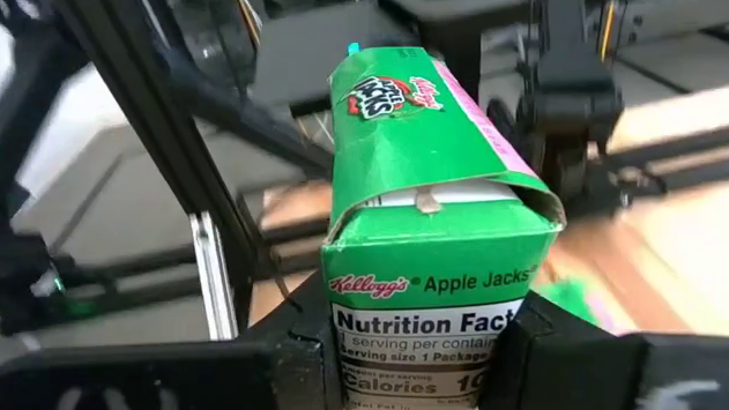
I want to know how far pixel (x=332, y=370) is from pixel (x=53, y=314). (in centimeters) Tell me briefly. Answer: 49.8 cm
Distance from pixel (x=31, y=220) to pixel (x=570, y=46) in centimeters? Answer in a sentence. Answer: It comes to 287.3 cm.
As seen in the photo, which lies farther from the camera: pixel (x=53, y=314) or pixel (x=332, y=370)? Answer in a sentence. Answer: Pixel (x=53, y=314), it's more distant.
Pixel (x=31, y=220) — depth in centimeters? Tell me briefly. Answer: Around 222.9 cm.
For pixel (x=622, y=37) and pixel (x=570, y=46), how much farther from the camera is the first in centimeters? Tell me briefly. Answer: Estimated 244.8 cm.
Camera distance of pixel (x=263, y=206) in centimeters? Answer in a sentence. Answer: Its depth is about 53.1 cm.
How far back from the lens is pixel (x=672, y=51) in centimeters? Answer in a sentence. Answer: It's about 264.5 cm away.
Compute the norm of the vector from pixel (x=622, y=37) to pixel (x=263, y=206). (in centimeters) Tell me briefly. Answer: About 332.8 cm apart.
